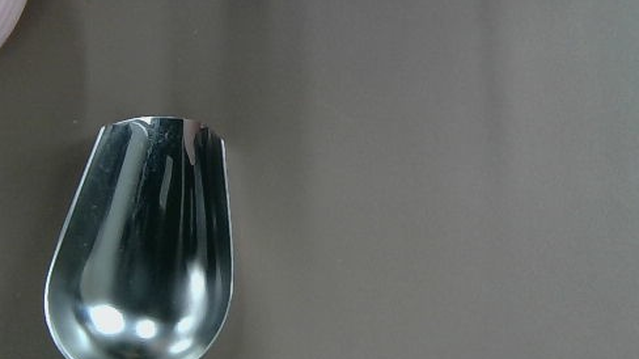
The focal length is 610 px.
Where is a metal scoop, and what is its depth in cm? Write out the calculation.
Location: (139, 287)
Edges: (47, 280), (218, 332)
Span in the image = √((218 - 47)² + (332 - 280)²) = 179 px
Actual span ≈ 9.4 cm
Distance = focal length · actual span / span in the image = 610 · 9.4 / 179 = 32.0 cm
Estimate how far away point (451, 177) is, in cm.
36.4
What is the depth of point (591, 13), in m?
0.368
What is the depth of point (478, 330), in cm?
36.3
